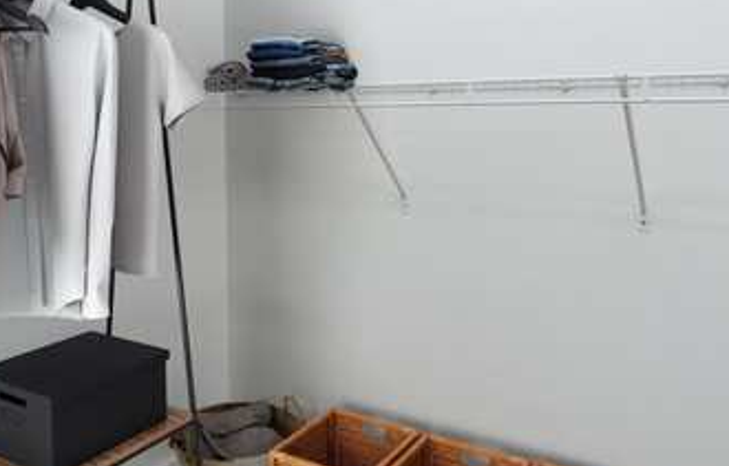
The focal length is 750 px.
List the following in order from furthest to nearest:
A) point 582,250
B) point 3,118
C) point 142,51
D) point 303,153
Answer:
point 303,153 > point 582,250 > point 142,51 > point 3,118

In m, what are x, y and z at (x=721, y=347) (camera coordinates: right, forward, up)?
(0.83, 1.86, -0.27)

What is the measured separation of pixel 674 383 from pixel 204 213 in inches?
58.1

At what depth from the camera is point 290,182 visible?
2408mm

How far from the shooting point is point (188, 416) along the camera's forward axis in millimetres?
1829

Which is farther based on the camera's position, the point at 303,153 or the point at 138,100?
the point at 303,153

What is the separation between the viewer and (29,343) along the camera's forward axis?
198cm

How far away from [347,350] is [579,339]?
2.37ft

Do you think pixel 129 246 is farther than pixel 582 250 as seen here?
No

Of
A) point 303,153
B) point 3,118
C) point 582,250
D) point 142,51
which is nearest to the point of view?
point 3,118

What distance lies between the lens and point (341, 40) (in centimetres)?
223

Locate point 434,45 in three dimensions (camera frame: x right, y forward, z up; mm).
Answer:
(192, 2093, 529)

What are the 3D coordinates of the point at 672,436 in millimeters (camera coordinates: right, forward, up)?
(751, 1949, -495)

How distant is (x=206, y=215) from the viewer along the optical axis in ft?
8.20

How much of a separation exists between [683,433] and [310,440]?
0.99 metres

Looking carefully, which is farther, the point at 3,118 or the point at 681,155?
the point at 681,155

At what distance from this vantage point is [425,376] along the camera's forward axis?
227cm

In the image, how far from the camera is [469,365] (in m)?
2.19

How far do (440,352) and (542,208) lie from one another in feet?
1.72

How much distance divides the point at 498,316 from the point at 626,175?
517 mm

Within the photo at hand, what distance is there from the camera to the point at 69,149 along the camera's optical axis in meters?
1.47

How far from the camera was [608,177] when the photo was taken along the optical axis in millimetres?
1920

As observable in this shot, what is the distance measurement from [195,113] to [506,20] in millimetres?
1050
